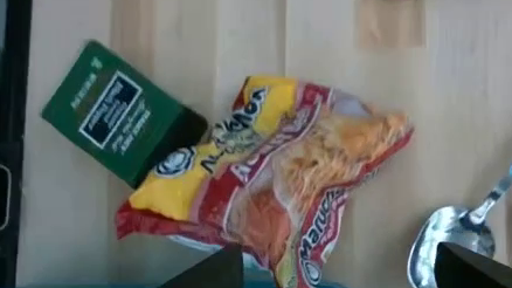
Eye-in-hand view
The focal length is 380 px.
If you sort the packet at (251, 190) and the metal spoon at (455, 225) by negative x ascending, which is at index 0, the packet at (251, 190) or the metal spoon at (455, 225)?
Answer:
The metal spoon
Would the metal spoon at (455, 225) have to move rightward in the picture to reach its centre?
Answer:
No
